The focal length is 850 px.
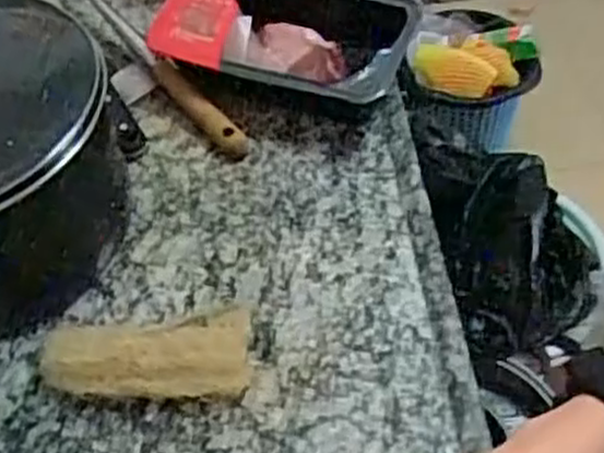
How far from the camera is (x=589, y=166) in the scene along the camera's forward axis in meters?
1.436

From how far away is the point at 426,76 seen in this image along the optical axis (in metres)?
1.290

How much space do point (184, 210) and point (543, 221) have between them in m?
0.715

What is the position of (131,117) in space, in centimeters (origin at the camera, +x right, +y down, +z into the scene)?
(-14.5, -9.4, 73.7)

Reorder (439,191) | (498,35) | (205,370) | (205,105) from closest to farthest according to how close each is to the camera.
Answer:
(205,370) → (205,105) → (439,191) → (498,35)

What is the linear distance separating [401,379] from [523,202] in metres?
0.698

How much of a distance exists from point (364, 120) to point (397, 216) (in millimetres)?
98

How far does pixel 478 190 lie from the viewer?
119.2cm

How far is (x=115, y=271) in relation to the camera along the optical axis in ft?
2.156

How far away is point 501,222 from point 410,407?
2.252ft

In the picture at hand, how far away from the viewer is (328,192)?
2.217 ft

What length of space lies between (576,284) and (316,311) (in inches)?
29.33

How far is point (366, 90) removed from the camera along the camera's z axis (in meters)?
0.656

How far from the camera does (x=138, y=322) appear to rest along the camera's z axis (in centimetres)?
62.8

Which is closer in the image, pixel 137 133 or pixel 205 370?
pixel 205 370

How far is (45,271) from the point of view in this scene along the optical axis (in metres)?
0.645

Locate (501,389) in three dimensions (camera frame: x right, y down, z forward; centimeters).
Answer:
(29.2, 23.6, 123.8)

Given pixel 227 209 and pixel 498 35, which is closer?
pixel 227 209

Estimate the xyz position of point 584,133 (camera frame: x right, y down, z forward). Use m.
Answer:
(0.487, -0.160, 1.433)

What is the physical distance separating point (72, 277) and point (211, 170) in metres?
0.136

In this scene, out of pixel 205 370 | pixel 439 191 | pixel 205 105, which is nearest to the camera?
pixel 205 370

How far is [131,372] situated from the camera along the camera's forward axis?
1.895ft
